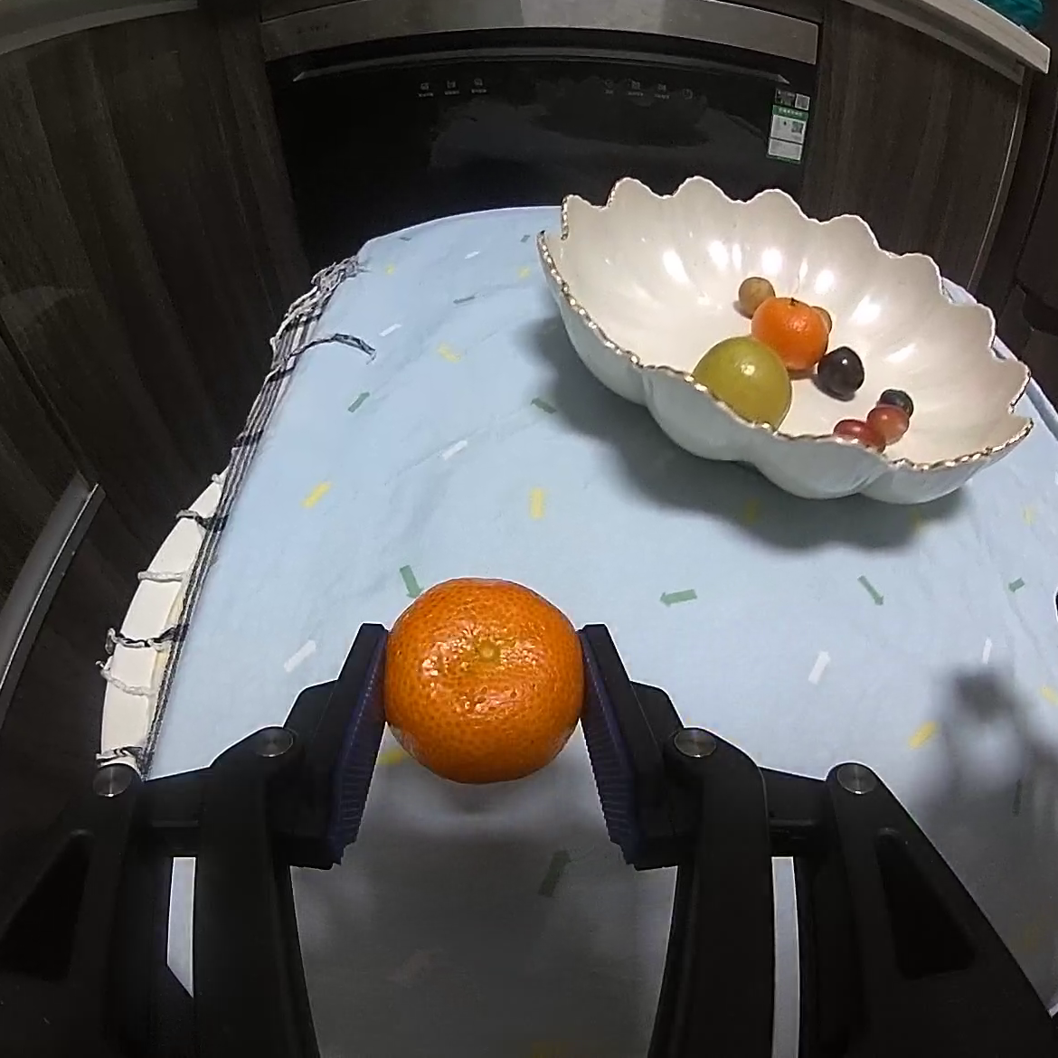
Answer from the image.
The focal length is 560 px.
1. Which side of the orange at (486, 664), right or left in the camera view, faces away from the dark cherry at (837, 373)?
left
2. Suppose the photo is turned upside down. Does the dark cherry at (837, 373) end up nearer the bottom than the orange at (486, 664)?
yes
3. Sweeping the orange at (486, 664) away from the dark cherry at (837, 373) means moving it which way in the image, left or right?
left
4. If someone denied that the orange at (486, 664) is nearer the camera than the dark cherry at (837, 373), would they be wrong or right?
wrong
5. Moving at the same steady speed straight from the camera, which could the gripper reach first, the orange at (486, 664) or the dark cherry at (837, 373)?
the orange
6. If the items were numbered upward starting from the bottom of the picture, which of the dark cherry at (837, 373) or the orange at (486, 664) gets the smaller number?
the orange
